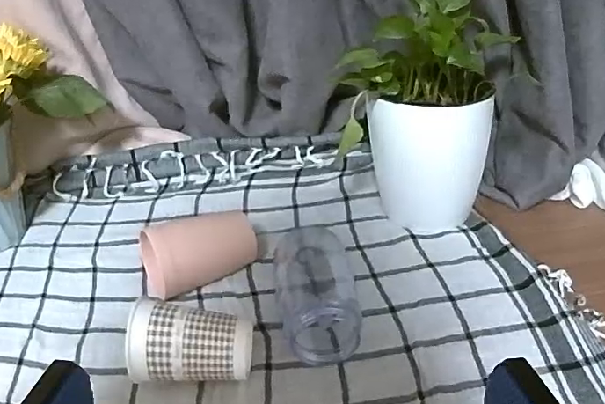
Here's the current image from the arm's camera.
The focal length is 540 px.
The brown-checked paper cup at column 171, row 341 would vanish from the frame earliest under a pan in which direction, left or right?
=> right
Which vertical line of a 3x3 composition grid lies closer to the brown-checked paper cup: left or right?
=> left
